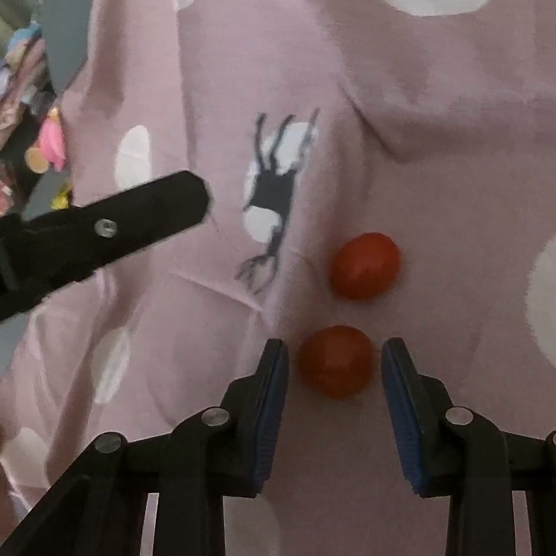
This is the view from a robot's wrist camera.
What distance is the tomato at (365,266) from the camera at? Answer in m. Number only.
0.142
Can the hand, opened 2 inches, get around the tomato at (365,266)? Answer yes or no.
Yes
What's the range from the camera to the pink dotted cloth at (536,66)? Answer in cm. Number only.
12.8
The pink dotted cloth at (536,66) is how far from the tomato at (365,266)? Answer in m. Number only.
0.118
